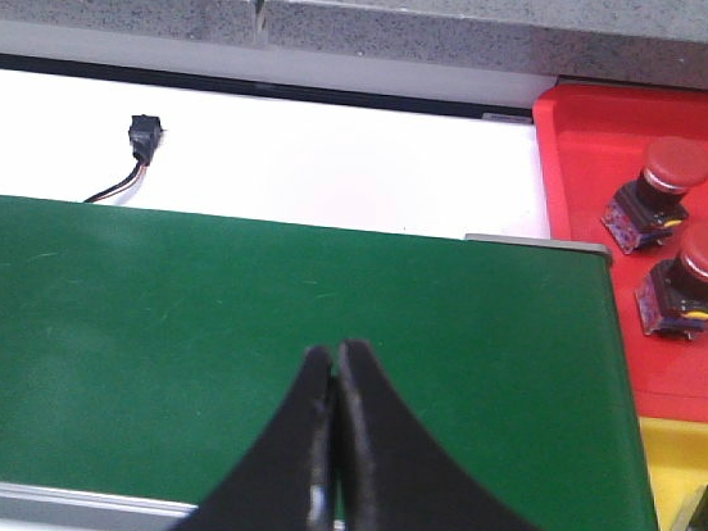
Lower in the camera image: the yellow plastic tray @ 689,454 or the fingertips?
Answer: the yellow plastic tray @ 689,454
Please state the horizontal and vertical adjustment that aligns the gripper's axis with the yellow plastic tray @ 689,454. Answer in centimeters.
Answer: right 18.1 and down 15.7
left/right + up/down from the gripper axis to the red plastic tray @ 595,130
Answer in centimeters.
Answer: right 19.4 and down 3.3
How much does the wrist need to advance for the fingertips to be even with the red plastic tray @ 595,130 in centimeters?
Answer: 37.8
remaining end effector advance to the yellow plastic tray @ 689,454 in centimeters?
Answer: 16.9
